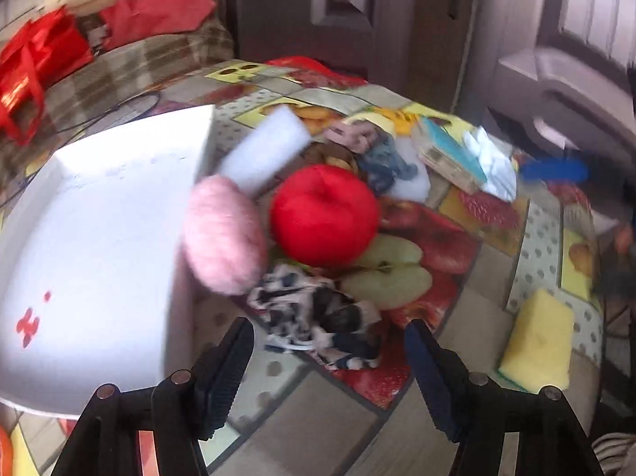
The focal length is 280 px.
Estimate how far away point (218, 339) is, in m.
0.150
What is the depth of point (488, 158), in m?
0.221
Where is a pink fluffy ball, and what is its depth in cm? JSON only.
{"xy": [223, 235], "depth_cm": 13.0}
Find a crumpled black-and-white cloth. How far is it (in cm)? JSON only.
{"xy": [318, 318], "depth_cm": 12.4}
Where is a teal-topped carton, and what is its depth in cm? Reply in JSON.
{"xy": [451, 160], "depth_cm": 20.7}
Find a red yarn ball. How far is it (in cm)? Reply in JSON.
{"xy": [325, 215], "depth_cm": 14.9}
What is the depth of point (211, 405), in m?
0.067
